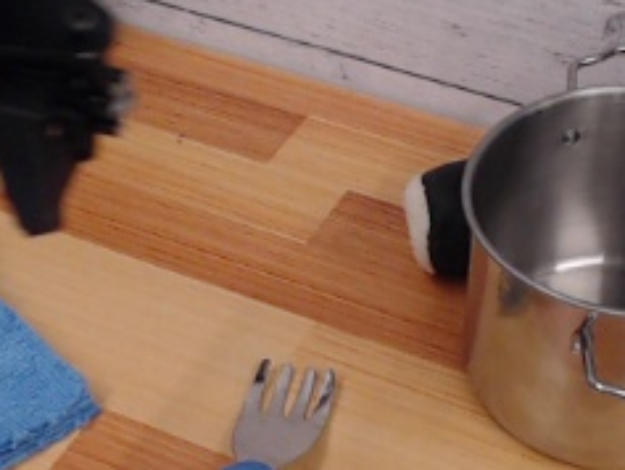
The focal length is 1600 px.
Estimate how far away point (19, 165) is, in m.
0.330
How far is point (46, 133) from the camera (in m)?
0.317
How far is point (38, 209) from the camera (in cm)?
34.8
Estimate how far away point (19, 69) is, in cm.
31.4
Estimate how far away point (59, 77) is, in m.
0.315
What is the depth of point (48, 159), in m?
0.325
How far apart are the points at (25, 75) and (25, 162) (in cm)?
2.1
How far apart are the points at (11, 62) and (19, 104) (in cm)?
0.8
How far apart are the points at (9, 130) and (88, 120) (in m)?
0.016
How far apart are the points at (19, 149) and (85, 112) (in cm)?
1.6
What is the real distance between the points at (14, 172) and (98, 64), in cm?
3.6
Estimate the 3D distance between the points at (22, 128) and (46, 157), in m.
0.010
